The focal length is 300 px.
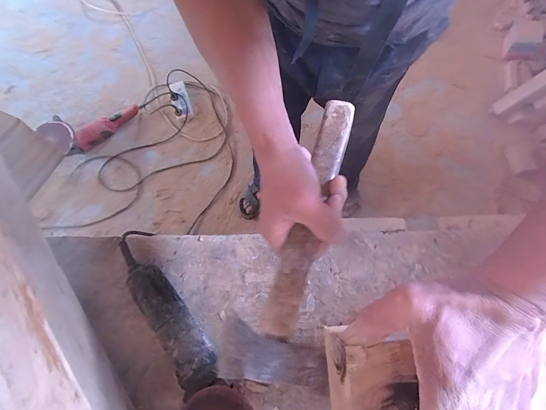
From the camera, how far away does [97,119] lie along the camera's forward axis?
1287 mm

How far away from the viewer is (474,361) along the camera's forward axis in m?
0.191

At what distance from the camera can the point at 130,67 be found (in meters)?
1.498

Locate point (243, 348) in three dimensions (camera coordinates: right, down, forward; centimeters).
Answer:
(-2.7, 13.0, 26.7)

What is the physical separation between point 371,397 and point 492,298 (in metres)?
0.116

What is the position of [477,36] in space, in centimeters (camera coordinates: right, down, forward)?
(105.3, -86.7, 152.2)

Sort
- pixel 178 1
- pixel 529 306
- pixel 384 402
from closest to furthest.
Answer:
pixel 529 306 → pixel 384 402 → pixel 178 1

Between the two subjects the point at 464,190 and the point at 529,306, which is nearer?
the point at 529,306

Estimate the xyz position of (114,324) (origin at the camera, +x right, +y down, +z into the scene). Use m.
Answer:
(-0.254, 0.192, 0.473)

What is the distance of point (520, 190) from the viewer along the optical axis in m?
1.286

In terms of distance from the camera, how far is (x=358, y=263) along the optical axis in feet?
1.620

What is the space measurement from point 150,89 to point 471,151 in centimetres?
146.2

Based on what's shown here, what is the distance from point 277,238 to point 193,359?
23.1cm

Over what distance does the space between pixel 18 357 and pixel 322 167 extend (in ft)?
1.241

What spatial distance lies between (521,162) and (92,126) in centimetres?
188.5

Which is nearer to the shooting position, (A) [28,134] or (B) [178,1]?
(B) [178,1]

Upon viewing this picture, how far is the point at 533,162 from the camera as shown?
1.309 m

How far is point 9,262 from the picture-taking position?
12.89 inches

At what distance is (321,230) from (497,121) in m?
1.487

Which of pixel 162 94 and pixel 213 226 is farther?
pixel 162 94

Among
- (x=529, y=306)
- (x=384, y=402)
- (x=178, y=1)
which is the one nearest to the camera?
(x=529, y=306)

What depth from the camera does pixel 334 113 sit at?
0.342 meters

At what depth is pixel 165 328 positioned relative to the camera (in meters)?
0.408
